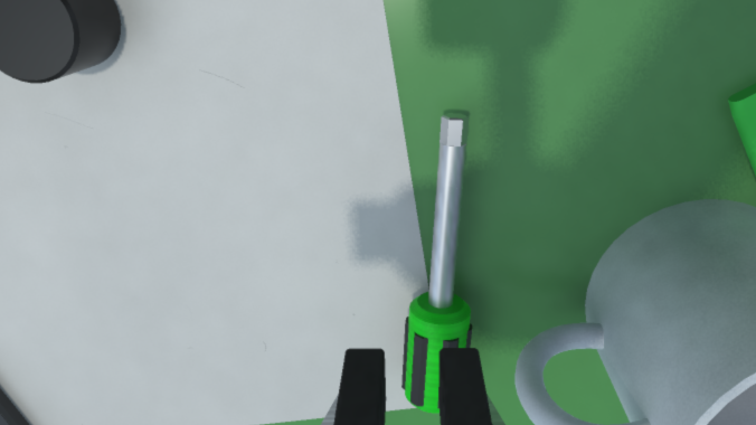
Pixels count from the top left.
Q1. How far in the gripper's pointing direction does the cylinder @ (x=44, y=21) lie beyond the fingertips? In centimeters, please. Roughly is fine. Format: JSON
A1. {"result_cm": 10}

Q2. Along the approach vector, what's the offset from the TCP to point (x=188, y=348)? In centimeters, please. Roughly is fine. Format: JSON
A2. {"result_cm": 14}

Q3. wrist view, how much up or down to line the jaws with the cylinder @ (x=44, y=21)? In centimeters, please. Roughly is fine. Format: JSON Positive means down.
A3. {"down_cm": -6}

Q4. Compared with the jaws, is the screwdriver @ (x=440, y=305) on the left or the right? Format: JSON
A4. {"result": "right"}

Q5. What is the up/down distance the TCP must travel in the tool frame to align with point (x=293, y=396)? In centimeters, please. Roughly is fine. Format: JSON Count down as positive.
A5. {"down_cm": 11}

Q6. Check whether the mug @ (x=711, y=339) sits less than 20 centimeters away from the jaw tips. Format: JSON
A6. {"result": true}

